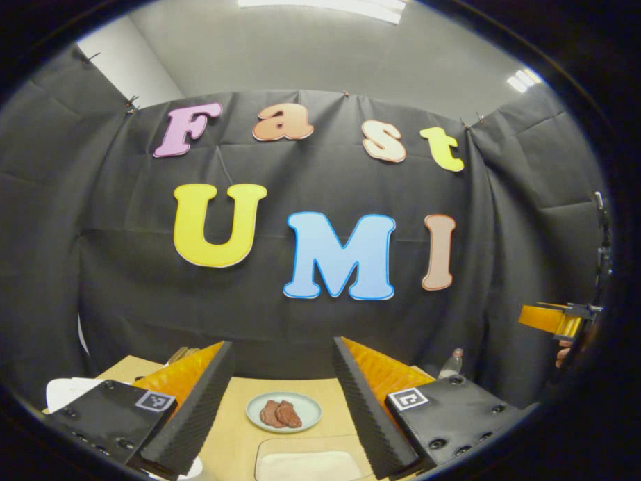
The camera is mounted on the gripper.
**Question:** Does the pale round plate located at column 283, row 411 appear closer to the camera than point column 285, row 191 in this picture?
A) No B) Yes
**Answer:** B

**Question:** How far away does point column 103, row 319 sit from the point where this was shot?
A) 21 in B) 11 in
**Answer:** A

**Question:** depth from camera for point column 232, row 251
A) 16 in B) 28 in
**Answer:** B

**Question:** What is the depth value of point column 242, row 400?
A) 20 in B) 6 in C) 9 in D) 13 in
**Answer:** A

**Question:** Depth to point column 246, row 108, please.
A) 49 in B) 31 in
**Answer:** B

**Question:** What's the distance from my viewpoint to point column 312, row 107?
A) 32 in B) 19 in C) 56 in
**Answer:** A

**Question:** Checking: how far is point column 409, row 261 from my camera right now?
A) 30 in B) 58 in
**Answer:** A

